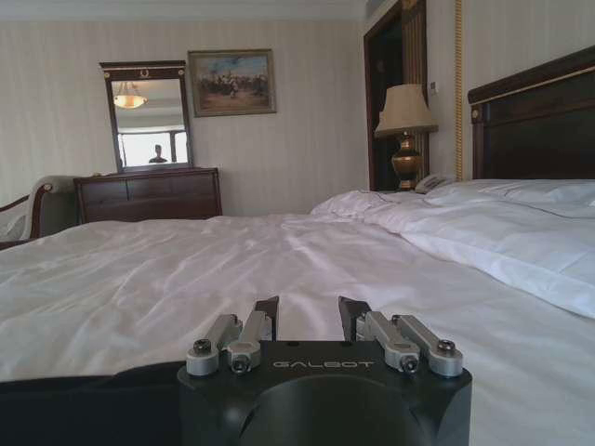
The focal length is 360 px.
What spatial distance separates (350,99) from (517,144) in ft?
7.17

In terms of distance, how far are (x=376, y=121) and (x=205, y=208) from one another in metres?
1.92

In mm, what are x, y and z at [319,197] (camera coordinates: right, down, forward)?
(267, -301, 3838)

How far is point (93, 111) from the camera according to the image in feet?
11.00

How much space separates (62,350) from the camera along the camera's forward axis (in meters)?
0.42

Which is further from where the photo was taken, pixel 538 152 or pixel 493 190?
pixel 538 152

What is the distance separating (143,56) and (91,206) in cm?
149.0

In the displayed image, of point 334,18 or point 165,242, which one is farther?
point 334,18

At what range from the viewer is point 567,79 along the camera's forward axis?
1.53 meters

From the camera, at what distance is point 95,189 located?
300.1cm

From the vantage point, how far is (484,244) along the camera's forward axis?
0.59 metres

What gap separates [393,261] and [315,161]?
3176 millimetres

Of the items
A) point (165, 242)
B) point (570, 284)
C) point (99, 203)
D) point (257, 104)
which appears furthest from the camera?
point (257, 104)

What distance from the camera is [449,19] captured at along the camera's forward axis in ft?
7.62

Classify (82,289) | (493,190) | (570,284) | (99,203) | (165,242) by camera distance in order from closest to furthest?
(570,284), (82,289), (165,242), (493,190), (99,203)

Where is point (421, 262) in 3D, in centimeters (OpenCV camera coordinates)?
(23.2, 6.6, 66.1)

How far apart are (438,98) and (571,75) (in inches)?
41.57

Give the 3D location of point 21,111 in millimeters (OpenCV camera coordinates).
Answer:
(-2447, -1030, 3250)

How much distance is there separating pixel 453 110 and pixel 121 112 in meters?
2.83

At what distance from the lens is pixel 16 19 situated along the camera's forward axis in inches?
123.78

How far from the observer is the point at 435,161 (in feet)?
8.63

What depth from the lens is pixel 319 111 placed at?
3.72 metres

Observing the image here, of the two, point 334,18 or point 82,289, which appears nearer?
point 82,289
